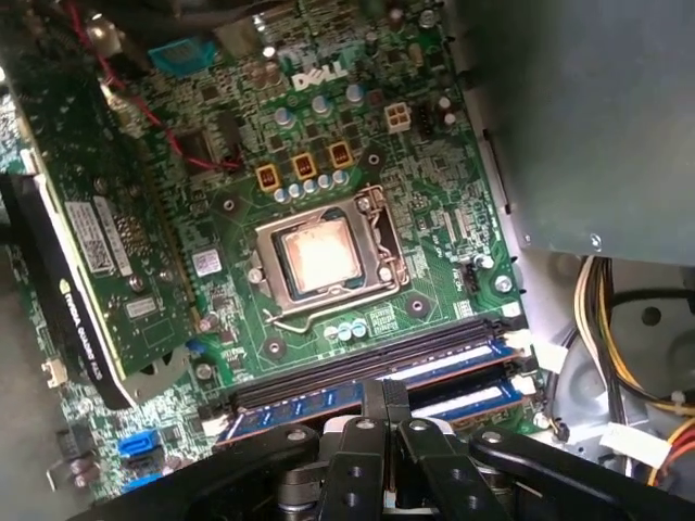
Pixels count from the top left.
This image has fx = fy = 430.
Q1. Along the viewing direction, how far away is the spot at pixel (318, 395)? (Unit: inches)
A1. From the lens, the spot at pixel (318, 395) is about 8.0 in away.

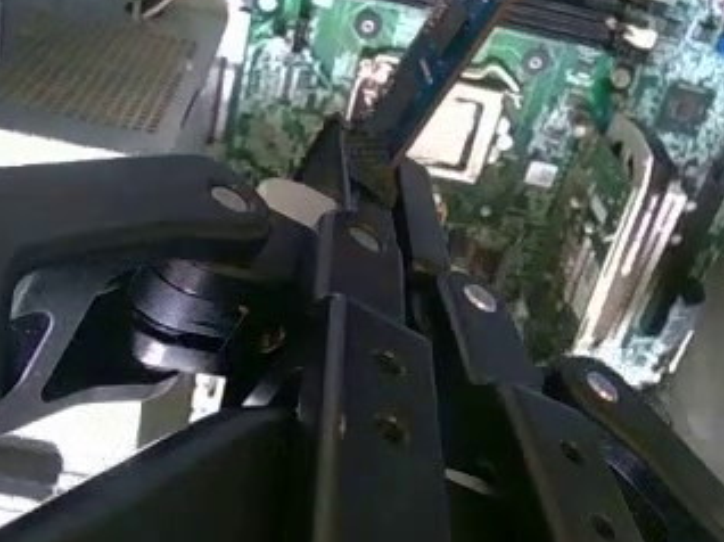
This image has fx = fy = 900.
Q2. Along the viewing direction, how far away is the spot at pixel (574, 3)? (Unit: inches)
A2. From the lens, the spot at pixel (574, 3) is about 14.5 in away.

